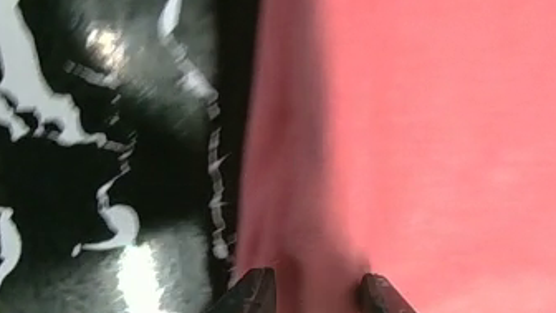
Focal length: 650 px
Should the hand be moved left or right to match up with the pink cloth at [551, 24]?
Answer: Right
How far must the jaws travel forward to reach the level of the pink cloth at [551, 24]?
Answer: 68 mm
